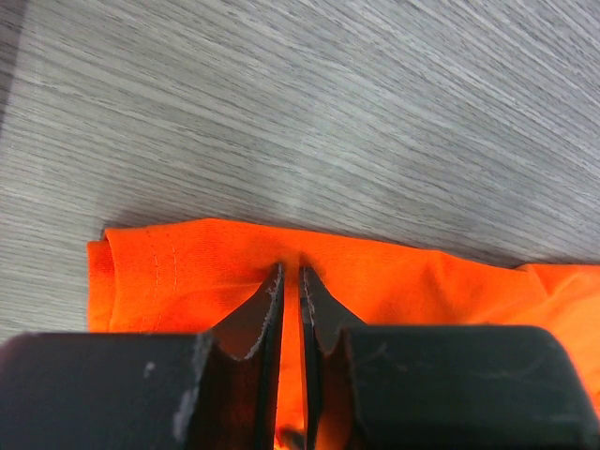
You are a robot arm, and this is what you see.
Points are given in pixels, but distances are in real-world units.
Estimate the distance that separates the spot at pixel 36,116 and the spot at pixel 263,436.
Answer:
about 10.8 centimetres
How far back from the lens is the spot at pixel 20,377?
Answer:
about 3.1 centimetres
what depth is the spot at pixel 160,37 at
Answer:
about 10.6 centimetres
